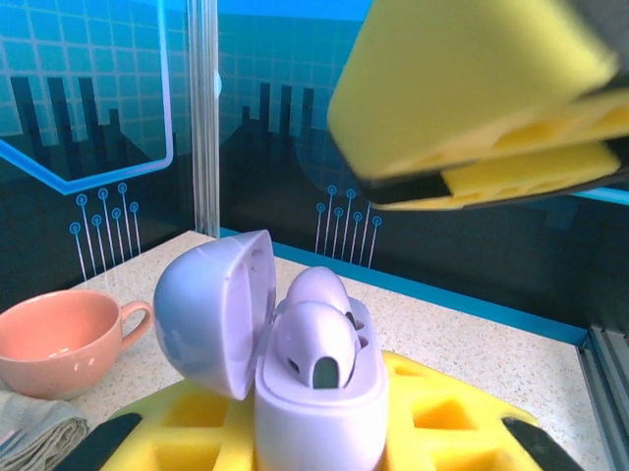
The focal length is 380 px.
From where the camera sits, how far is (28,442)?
0.977 feet

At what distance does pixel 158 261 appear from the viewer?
0.67 m

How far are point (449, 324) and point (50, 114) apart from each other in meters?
0.62

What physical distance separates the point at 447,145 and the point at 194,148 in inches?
30.03

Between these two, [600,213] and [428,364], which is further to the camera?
[600,213]

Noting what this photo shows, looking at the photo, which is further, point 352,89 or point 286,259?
point 286,259

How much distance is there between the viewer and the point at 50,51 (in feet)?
1.58

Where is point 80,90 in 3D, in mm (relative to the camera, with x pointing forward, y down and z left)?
(527, -201, 326)

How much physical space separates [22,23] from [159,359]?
1.410 ft

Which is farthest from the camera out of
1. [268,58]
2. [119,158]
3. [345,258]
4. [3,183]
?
[345,258]

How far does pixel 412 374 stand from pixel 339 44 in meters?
0.63

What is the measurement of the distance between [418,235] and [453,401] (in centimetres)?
61.8

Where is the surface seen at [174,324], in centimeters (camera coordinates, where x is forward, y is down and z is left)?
(5.2, 1.2, 1.9)

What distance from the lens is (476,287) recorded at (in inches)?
25.59

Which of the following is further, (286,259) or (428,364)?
(286,259)

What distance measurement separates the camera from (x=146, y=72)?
0.62 meters

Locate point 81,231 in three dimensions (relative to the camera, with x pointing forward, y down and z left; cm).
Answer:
(57.7, -0.6, 35.5)

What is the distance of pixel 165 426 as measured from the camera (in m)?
0.06

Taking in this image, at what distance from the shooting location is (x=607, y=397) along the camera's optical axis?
1.543 ft

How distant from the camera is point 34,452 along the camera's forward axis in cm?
29.9

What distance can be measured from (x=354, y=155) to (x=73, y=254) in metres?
0.63

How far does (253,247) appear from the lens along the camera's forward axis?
7.2 centimetres

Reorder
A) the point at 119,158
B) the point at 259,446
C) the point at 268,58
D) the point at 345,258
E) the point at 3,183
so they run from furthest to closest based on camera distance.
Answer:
the point at 345,258, the point at 268,58, the point at 119,158, the point at 3,183, the point at 259,446
